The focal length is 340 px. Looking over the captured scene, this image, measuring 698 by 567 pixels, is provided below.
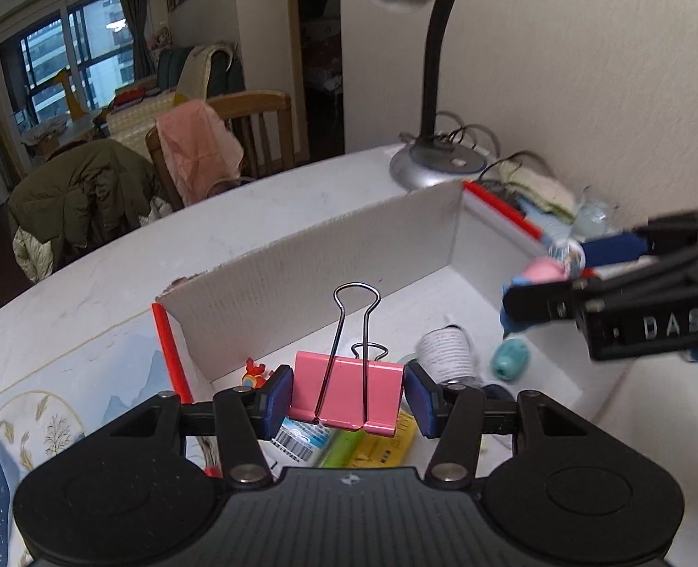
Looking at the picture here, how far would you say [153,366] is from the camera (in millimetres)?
287

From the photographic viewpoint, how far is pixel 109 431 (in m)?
0.064

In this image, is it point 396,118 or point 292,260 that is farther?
point 396,118

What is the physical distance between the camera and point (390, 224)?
0.930 feet

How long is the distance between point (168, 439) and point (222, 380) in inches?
8.79

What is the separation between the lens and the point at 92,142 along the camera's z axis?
2.559ft

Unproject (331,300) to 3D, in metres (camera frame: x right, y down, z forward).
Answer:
(-0.015, 0.015, 0.299)

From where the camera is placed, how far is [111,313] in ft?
1.092

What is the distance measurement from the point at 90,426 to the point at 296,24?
2065mm

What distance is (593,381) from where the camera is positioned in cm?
23.8

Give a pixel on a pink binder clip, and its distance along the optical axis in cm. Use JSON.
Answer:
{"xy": [348, 393], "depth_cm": 13.7}

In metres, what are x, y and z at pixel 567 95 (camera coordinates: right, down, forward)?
(0.381, -0.332, 0.445)

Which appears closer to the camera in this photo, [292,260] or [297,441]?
[297,441]

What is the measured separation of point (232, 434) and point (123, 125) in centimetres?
250.7

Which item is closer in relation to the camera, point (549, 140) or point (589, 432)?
point (589, 432)

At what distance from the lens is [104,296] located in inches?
13.86

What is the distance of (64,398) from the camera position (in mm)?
252

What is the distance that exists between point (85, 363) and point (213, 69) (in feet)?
5.867
